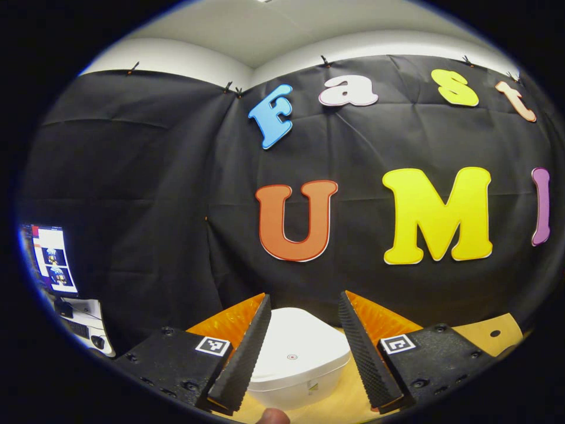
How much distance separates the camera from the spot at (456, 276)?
0.332 m
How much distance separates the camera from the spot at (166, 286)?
0.679 m
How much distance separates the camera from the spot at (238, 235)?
0.748 m
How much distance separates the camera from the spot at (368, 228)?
0.499 m
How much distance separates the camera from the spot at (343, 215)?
0.543 m
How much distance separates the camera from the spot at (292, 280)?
0.621 m
